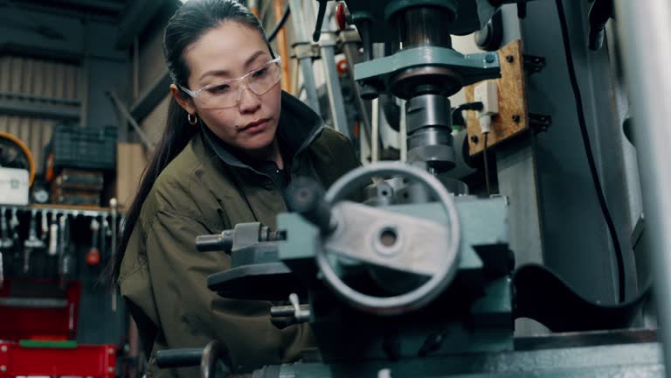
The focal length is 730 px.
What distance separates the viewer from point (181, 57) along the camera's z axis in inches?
54.0

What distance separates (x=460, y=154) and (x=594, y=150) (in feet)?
1.16

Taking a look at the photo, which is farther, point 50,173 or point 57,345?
point 50,173

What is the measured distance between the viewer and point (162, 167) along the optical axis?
4.71 feet

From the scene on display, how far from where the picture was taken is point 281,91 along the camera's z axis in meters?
1.45

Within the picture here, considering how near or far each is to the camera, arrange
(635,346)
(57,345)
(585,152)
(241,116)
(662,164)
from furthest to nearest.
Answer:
1. (57,345)
2. (585,152)
3. (241,116)
4. (635,346)
5. (662,164)

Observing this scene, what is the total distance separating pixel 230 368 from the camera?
0.75m

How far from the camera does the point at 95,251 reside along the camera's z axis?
507 centimetres

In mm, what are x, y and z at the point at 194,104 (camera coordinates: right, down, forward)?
(-264, -157, 1366)

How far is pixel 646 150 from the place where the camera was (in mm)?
545

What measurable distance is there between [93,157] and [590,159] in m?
4.30

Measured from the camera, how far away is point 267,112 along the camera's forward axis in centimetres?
130

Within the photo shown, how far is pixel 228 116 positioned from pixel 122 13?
5558mm

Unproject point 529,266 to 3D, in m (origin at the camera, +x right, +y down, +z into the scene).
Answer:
(0.20, 0.08, 0.74)

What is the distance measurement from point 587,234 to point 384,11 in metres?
0.79

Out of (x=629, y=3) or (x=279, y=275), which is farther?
(x=279, y=275)

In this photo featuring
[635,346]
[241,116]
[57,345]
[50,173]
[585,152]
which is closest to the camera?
[635,346]

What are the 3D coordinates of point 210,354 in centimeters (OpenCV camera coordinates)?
(-12, 15, 68)

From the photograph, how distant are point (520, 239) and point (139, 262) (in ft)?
2.81

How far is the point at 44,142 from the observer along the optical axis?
6070 mm

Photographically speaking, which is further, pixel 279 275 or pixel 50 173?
pixel 50 173

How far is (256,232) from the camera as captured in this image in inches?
29.3

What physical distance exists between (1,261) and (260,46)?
376 cm
